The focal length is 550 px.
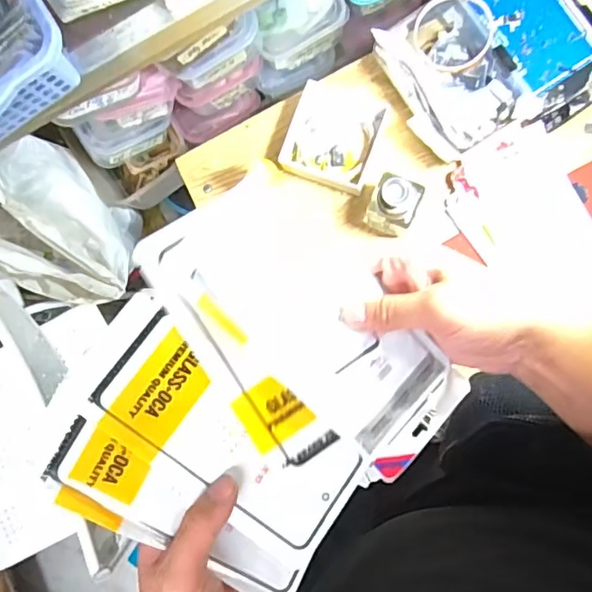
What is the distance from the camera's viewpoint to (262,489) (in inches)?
13.80

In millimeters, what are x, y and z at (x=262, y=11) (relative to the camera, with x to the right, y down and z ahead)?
(-45, -379, 733)

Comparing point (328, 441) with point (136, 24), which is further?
point (136, 24)

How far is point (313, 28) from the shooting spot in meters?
0.726

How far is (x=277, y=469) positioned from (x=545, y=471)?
20.4cm

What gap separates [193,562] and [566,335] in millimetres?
256

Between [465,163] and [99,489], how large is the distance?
0.501 m

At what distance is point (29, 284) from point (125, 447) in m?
0.508

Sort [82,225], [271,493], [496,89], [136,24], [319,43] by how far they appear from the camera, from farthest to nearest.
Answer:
[82,225], [319,43], [496,89], [136,24], [271,493]

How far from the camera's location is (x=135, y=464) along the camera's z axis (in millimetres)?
339

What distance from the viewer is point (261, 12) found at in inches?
28.87

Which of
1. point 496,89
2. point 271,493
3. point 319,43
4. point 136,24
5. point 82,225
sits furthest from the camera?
point 82,225

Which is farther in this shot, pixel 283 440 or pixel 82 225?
pixel 82 225

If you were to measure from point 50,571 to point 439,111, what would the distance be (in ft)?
4.968

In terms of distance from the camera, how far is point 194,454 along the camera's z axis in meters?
0.346

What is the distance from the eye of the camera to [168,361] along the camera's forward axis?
350 millimetres

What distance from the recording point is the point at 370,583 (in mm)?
339

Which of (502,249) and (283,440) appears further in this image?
(502,249)

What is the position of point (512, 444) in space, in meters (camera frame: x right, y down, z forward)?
(0.167, 0.114, 0.424)

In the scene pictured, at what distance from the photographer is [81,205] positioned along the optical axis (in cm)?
81.0

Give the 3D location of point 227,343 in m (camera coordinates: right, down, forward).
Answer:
(-0.043, 0.030, 0.349)

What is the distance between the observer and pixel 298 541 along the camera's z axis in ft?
1.154
